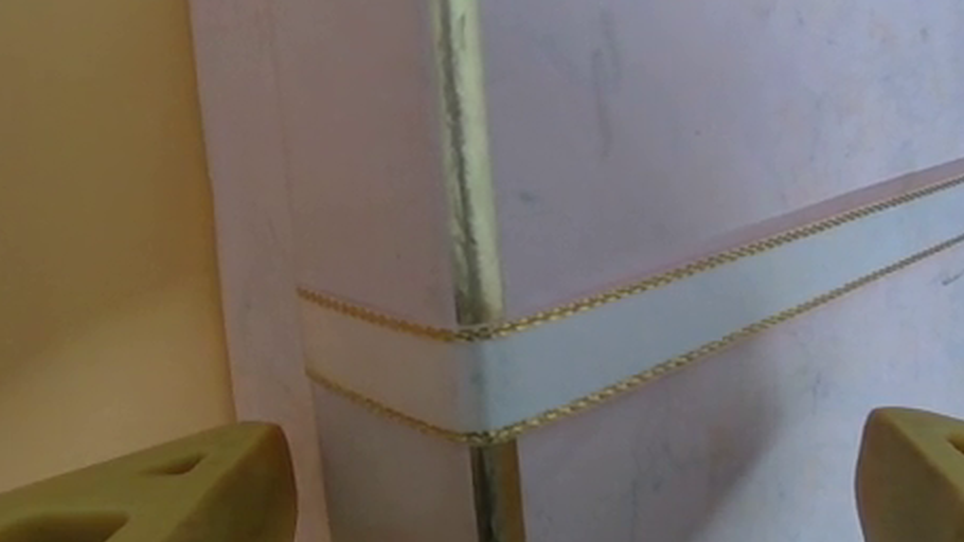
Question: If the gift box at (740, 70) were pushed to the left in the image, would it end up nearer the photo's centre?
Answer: Yes

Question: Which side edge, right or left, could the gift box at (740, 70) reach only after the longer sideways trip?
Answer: Left

